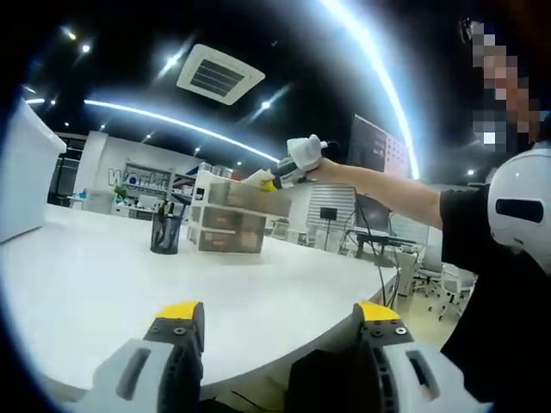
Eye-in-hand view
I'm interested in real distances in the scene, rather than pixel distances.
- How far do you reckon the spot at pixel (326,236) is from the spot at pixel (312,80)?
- Approx. 428.1 cm
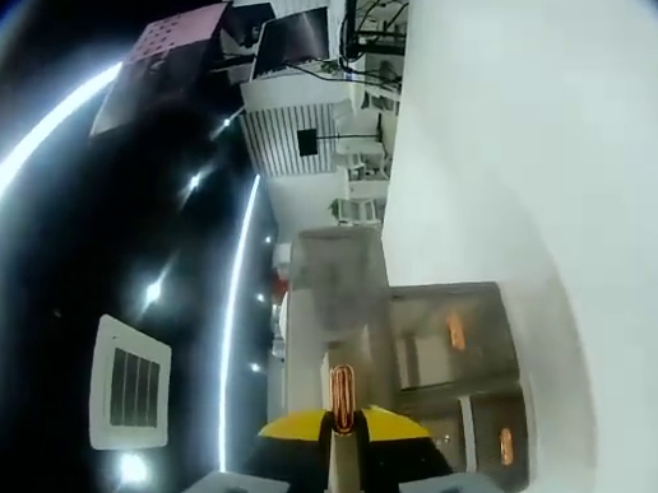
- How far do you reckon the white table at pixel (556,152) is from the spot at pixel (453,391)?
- Approx. 21.9 cm
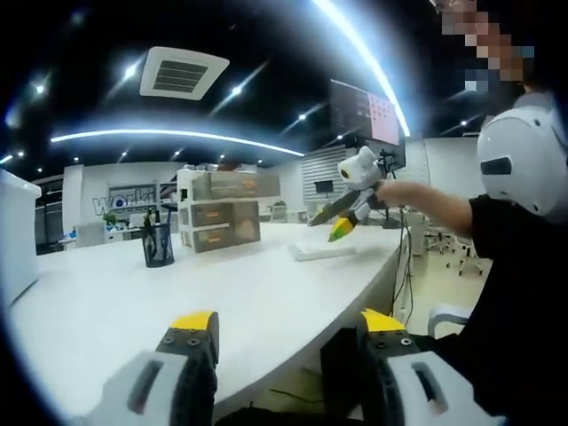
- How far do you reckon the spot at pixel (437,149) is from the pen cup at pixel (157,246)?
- Approx. 531.6 cm
